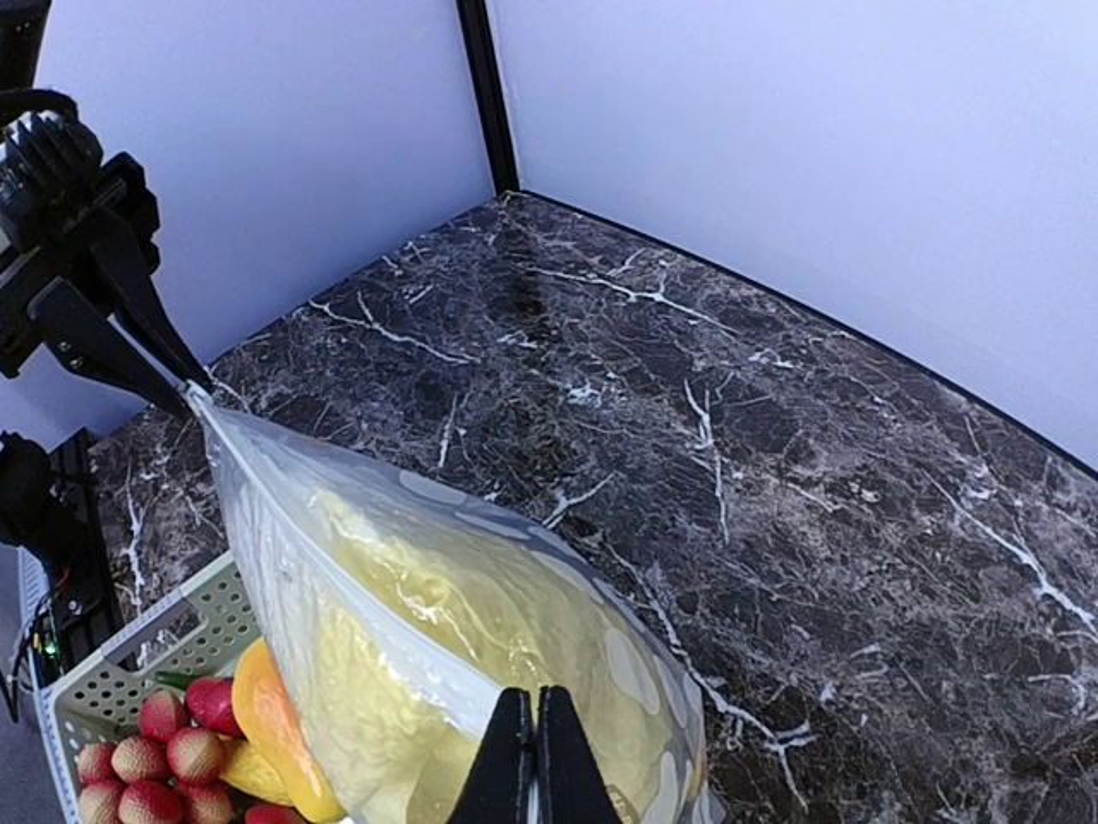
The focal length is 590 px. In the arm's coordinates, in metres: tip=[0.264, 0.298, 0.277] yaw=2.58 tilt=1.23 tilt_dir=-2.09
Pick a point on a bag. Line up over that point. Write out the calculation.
Bag: at (409, 599)
Spot straight below the gripper: below the image
Offset right in the image ≈ -0.030 m
Offset up in the image ≈ 0.029 m
Image right, in the arm's axes = (cos(yaw), sin(yaw)) = (cos(2.58), sin(2.58)) = (-0.846, 0.533)
Image up, in the arm's axes = (-sin(yaw), cos(yaw)) = (-0.533, -0.846)
Move = offset right × image right + offset up × image up = -0.030 × (-0.846, 0.533) + 0.029 × (-0.533, -0.846) = (0.010, -0.041) m
Goal = tip + move = (0.264, 0.298) + (0.010, -0.041) = (0.274, 0.257) m
Length of the move = √(0.010² + (-0.041)²) = 0.042 m
Lined up before the move (within 0.02 m)? 0.042 ≥ 0.02, so no
